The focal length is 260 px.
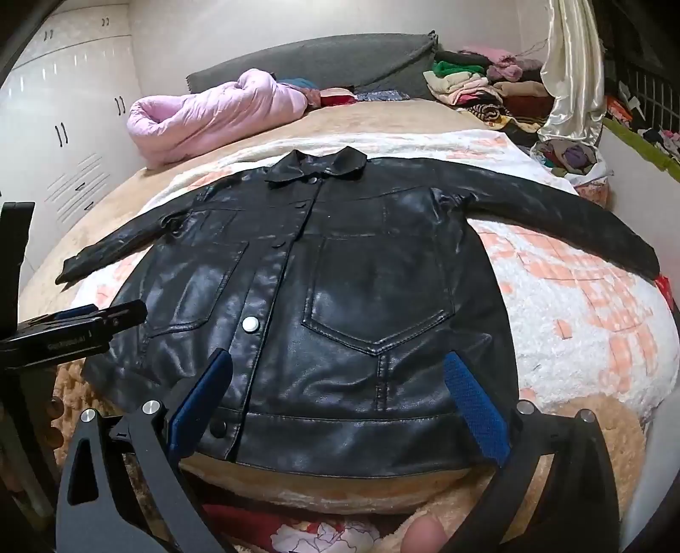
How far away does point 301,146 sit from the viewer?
2.001 ft

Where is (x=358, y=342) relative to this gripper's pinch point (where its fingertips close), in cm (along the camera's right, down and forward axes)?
(1.4, 1.0, 6.2)

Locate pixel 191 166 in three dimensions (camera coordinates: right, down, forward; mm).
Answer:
(-554, -424, 801)

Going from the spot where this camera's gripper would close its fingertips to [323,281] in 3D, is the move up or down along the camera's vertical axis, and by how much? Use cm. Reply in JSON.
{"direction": "up", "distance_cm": 3.5}

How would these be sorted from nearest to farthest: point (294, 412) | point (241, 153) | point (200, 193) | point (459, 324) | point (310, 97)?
point (294, 412), point (459, 324), point (200, 193), point (241, 153), point (310, 97)

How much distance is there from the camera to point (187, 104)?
786mm

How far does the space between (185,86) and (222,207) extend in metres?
2.446

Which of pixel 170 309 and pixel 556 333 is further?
pixel 170 309

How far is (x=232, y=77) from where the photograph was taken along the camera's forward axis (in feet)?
5.107

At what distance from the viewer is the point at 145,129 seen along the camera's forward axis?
2.426ft

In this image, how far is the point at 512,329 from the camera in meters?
0.187

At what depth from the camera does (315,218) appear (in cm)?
33.6

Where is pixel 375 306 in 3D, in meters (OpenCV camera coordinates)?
(0.030, 0.022, 0.212)

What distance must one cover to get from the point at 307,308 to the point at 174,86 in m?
2.837

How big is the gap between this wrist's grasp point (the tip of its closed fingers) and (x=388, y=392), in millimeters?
59

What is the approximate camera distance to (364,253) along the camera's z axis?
0.870 feet

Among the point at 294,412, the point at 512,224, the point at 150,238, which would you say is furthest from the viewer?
the point at 150,238

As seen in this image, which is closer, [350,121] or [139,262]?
[139,262]

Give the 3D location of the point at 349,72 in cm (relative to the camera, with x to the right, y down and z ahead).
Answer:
(8.9, -158.1, 153.6)

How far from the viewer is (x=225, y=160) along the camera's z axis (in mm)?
623

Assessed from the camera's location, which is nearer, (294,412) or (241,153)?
(294,412)

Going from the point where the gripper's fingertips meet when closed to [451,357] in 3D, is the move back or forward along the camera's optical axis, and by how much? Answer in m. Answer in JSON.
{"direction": "back", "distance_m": 0.029}

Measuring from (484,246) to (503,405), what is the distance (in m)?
0.241

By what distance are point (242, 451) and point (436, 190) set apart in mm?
364

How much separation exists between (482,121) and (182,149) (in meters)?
1.636

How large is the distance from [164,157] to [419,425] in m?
1.334

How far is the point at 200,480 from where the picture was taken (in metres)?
0.130
